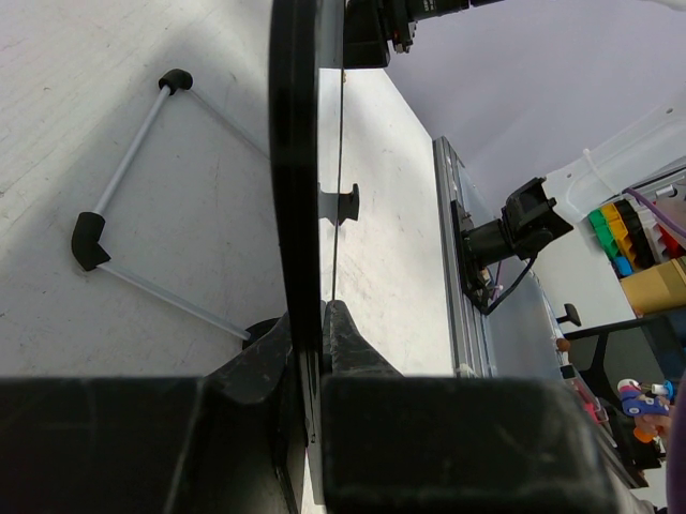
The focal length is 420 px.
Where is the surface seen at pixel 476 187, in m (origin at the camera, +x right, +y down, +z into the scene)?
(0.311, -0.162, 0.924)

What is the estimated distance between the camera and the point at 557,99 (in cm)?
76.5

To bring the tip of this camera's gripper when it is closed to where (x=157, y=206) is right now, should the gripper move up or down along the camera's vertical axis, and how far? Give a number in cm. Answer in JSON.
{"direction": "up", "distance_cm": 4.6}

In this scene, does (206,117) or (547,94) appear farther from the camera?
(547,94)

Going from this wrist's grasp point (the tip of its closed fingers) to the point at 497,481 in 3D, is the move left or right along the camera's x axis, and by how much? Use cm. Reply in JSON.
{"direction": "right", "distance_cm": 1.7}

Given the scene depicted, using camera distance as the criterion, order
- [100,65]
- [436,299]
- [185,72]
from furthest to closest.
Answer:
[436,299] > [185,72] > [100,65]

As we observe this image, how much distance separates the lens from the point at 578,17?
0.665 meters

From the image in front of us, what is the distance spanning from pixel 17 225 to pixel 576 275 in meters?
3.180

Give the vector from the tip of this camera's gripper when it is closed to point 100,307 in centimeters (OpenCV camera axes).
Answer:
(-9.4, 0.3, 2.7)

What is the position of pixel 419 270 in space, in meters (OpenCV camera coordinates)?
(0.096, 0.010, 0.481)

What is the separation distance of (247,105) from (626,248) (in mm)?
3176

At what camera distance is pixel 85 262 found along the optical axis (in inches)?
6.96

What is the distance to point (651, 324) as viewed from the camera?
1.728 metres

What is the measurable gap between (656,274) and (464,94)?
2544 millimetres

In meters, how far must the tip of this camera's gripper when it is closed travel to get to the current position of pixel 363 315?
0.199

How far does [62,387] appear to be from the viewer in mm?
34

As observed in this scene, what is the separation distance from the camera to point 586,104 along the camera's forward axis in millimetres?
767

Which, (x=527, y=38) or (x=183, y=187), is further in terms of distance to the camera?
(x=527, y=38)

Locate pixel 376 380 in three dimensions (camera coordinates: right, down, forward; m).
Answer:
(0.003, 0.010, 0.034)

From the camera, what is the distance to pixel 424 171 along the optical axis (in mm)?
660

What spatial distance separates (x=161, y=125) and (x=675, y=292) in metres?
3.088

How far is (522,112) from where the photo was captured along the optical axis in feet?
2.592

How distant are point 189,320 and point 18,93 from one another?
12.5 centimetres

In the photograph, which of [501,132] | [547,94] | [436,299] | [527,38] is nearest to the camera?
[436,299]

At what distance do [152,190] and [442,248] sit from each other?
0.436 meters

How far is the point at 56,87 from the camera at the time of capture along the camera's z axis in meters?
0.198
